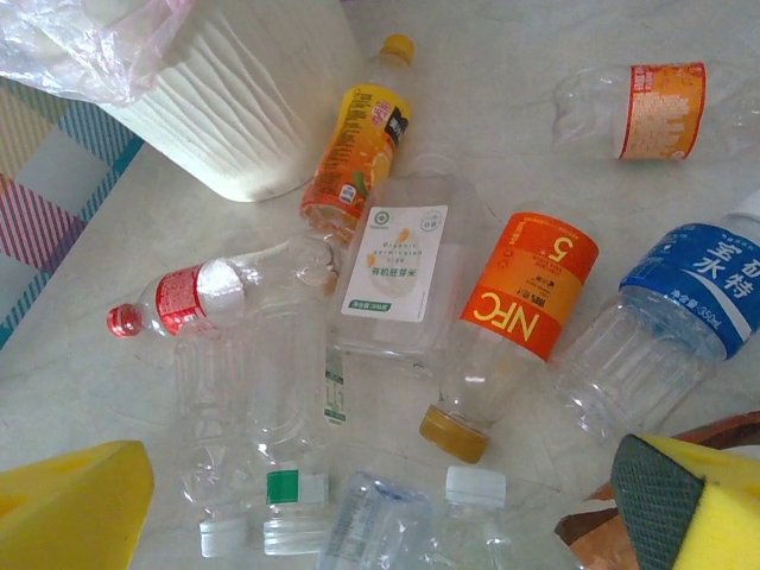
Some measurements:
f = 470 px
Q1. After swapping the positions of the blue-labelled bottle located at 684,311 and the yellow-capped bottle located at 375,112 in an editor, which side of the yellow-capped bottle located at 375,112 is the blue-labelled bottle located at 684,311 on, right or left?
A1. left

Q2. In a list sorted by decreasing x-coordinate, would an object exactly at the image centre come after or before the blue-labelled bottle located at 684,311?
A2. after

